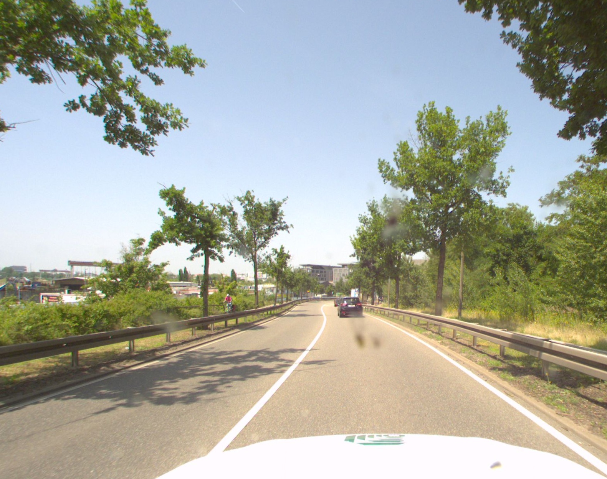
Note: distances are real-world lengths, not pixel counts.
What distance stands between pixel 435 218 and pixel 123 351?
12.7m

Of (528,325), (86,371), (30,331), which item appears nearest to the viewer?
(86,371)

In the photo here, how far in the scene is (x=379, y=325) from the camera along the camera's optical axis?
767 inches

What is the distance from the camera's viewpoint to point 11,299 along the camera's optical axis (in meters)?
13.4

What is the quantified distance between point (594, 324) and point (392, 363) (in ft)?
41.4

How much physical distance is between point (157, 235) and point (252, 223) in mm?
13490

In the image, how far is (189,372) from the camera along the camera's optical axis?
8096mm

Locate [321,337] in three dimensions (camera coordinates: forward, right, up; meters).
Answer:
(13.89, 0.72, -3.67)

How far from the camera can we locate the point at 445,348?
31.1 feet

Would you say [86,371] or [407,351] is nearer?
[86,371]

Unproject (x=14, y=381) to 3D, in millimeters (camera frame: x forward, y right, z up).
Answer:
(7028, -4804, -2427)

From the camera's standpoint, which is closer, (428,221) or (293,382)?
(293,382)

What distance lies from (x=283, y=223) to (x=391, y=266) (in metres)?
9.49

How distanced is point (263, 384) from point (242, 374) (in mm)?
1139

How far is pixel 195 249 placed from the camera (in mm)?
17712

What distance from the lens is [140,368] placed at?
8.77m

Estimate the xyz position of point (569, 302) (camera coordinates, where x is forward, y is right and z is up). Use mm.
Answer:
(15680, 12726, -2812)

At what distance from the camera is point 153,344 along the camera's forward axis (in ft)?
41.6

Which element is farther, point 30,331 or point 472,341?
point 30,331

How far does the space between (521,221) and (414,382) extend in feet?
128

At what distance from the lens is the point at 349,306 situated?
26.7m

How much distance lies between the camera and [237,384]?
6.75 metres

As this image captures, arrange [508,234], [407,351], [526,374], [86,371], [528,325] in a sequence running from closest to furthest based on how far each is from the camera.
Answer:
[526,374] < [86,371] < [407,351] < [528,325] < [508,234]
